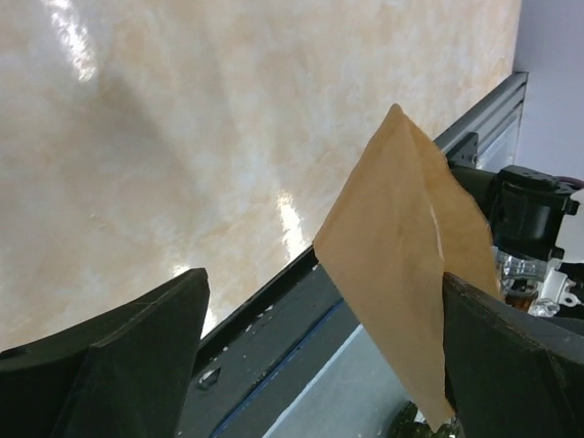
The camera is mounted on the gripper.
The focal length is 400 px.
Relative to the TCP, is the filter off to the right?
Yep
From where this photo was taken, how far away is the filter? Roughly is fine.
Somewhere near 15 cm.
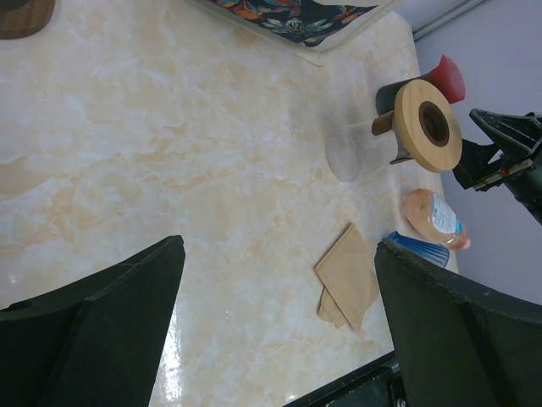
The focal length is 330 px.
Relative to the TCP, is the coffee filter off to the right?
Yep
From where this photo was taken, how far away is the coffee filter? Roughly is fine.
Somewhere near 47 cm.
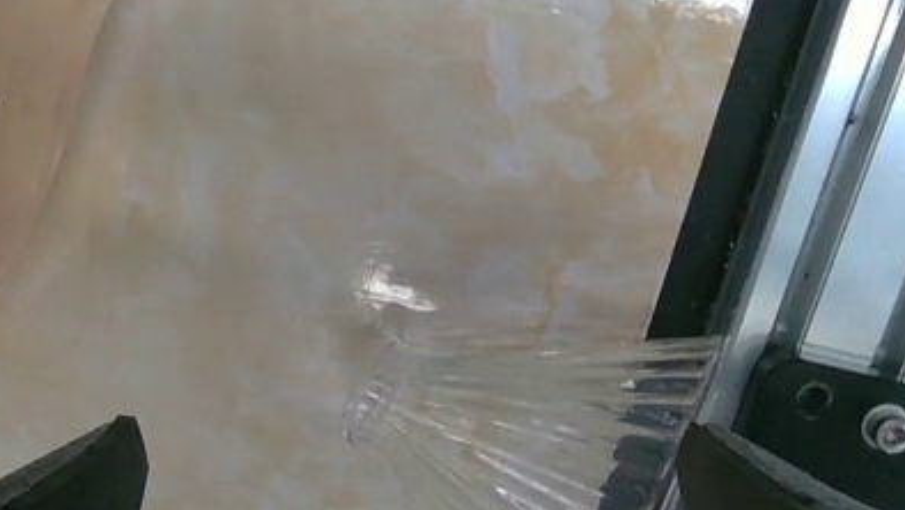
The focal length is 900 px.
Relative to the TCP, is the black rail seen at column 745, row 219 off to the right?
Yep
From where this photo was taken, how far away is the black rail seen at column 745, row 219? Roughly is fine.
Somewhere near 25 cm.
